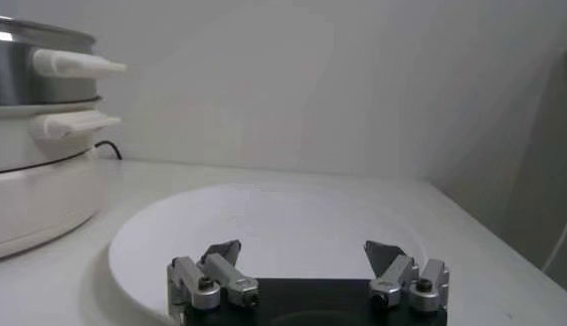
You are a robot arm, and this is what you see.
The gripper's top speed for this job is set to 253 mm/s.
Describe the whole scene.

A two-fingered gripper with silver and black parts reaches in from the bottom over a white surface with a large, round white disc on it. On the left is a stacked white and silver appliance with pale handles, and a dark cord is visible behind it. Plain, pale walls form the background.

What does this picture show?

It shows a robot gripper's two metal fingers in front of a round white plate on a white surface, with a stacked white and silver appliance at the left.

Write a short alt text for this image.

A gripper facing a round white disc on a white counter, beside a stacked pot-like appliance.

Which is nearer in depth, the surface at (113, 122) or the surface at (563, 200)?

surface at (113, 122)

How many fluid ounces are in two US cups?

16 fluid ounces

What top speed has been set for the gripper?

253 mm/s

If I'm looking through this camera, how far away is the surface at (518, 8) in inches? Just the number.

23.0

